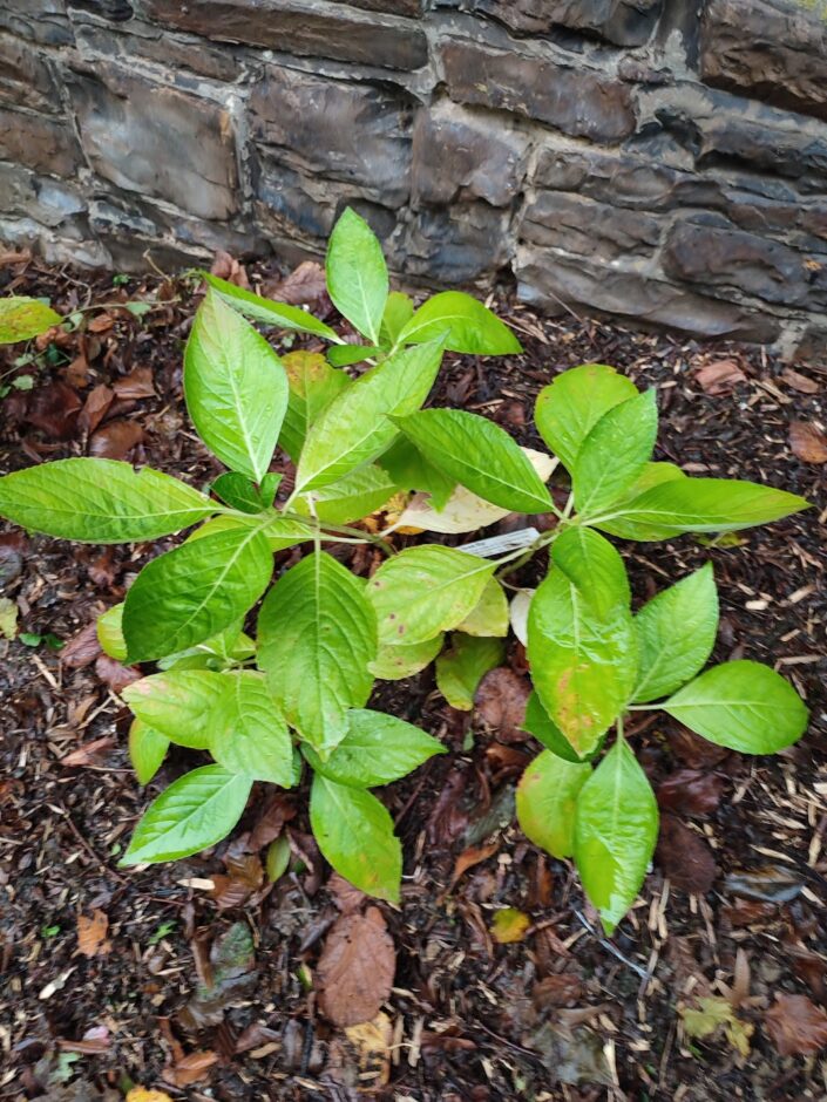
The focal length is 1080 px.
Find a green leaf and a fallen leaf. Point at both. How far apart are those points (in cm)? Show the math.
Green leaf: at (697, 509), depth ≈ 75.4 cm
Fallen leaf: at (356, 968), depth ≈ 84.0 cm
Difference in the image plane ≈ 43.1 cm
Depth difference = 84.0 − 75.4 = 8.6 cm
Total distance = √(difference in the image plane² + depth difference²) = √(43.1² + 8.6²) = 43.9 cm
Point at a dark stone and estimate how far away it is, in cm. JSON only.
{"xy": [634, 298], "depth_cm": 109.7}
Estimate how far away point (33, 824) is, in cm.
93.9
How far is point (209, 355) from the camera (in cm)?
76.1
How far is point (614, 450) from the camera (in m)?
0.766
